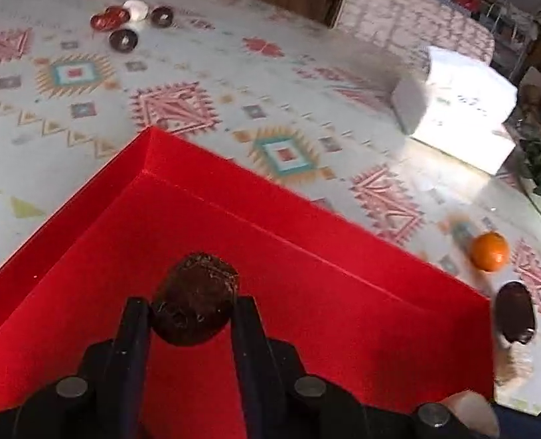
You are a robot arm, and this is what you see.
Question: how far away is the spot at pixel (44,28) from the camera in this shot
Answer in a sentence.
Answer: The distance between the lens and the spot at pixel (44,28) is 32.1 centimeters.

Question: Which is more close to camera, the spot at pixel (328,409) or the spot at pixel (343,120)? Answer in a sentence.
Answer: Between the spot at pixel (328,409) and the spot at pixel (343,120), the one more in the foreground is the spot at pixel (328,409).

Question: Where along the depth axis is the spot at pixel (239,5), counting from the camera? Answer in a sentence.
Answer: From the lens, the spot at pixel (239,5) is about 55.0 centimeters away.

Question: is the spot at pixel (195,405) more distant from the lens than the spot at pixel (135,87)
Yes or no?
Answer: No

Question: In the actual world, the spot at pixel (135,87) is how far from the spot at pixel (343,120)? Answer in a sentence.
Answer: As the crow flies, the spot at pixel (135,87) to the spot at pixel (343,120) is 19.6 centimeters.

Question: What is the depth value of the spot at pixel (164,298)? Answer in a sentence.
Answer: In this image, the depth of the spot at pixel (164,298) is roughly 10.5 centimeters.

Question: What's the length of the vector from the spot at pixel (195,405) to the spot at pixel (44,28)? Answer in a sentence.
Answer: The vector from the spot at pixel (195,405) to the spot at pixel (44,28) has a length of 36.4 centimeters.

